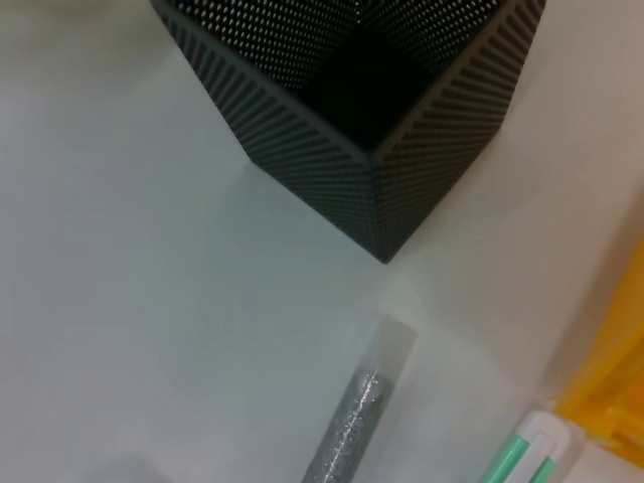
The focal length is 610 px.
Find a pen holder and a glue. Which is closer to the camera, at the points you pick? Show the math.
Pen holder: pixel (373, 132), depth ≈ 23.8 cm
Glue: pixel (351, 432), depth ≈ 20.6 cm
Compare the depths: 20.6 < 23.8
Closer: glue
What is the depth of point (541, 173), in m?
0.230
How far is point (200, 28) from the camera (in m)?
0.137
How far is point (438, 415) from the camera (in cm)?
21.4
